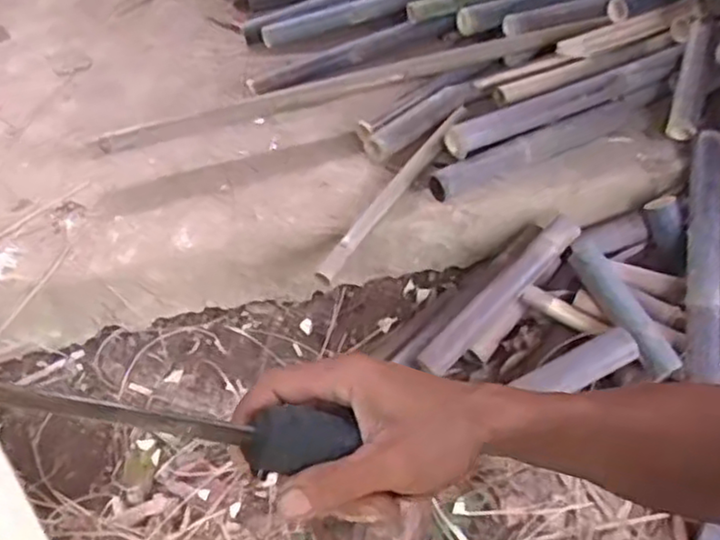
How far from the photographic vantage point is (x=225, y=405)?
1639mm

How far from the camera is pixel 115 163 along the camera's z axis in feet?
5.75

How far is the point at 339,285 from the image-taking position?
177.7 cm

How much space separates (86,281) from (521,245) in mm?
1023

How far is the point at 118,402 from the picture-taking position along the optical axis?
5.473ft

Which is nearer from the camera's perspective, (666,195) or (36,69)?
(666,195)

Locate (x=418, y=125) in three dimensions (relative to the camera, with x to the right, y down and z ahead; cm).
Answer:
(15.6, -38.6, 187.6)

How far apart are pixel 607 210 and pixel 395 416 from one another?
5.138 feet

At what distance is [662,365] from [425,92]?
93.3 cm

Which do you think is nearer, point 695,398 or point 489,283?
point 695,398

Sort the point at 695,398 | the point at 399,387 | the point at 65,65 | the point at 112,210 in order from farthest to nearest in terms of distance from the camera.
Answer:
the point at 65,65 > the point at 112,210 > the point at 695,398 > the point at 399,387

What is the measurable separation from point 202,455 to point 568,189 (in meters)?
1.08

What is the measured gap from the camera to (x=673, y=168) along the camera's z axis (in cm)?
181.2

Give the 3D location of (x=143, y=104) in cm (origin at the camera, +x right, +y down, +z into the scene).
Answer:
(-62.2, -47.6, 202.1)

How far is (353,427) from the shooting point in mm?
381

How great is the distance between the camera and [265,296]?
1737 millimetres

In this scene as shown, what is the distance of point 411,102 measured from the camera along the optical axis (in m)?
1.93

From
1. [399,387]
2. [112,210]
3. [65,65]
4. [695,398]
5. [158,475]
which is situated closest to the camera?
[399,387]

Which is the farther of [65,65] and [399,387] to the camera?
[65,65]

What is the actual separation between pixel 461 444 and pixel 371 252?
1.33 metres

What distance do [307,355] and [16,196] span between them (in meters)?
0.81

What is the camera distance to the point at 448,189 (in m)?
1.68

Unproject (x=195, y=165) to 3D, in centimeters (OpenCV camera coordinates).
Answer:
(-42.4, -26.8, 181.2)
